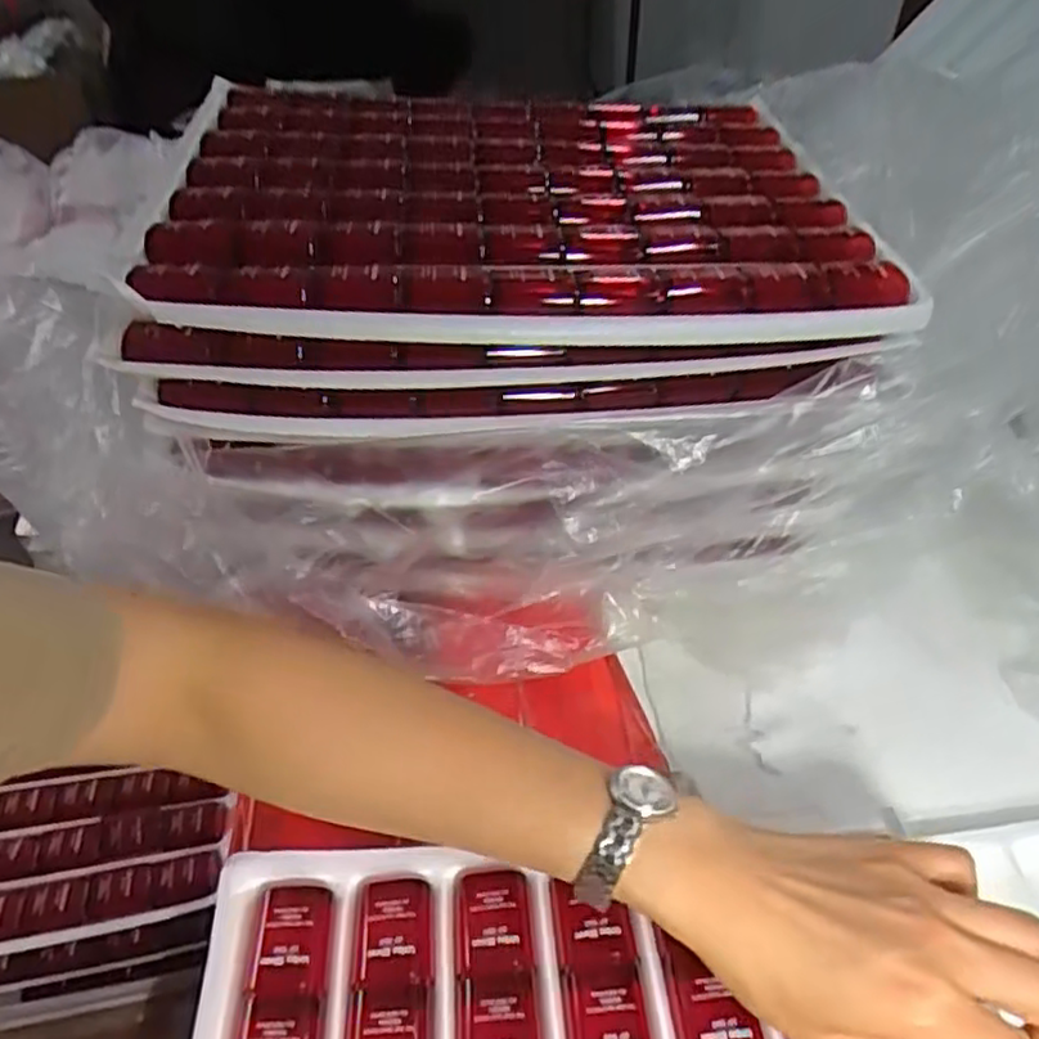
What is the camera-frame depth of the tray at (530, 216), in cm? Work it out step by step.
Edges: (129, 267), (931, 303)
Real span parallel to the image plane ≈ 45.8 cm
Span in pixels = √((931 - 129)² + (303 - 267)²) = 803 px
Focal length ≈ 810 px
Distance from the camera = focal length × real span / span in pixels = 810 × 45.8 / 803 = 46.2 cm
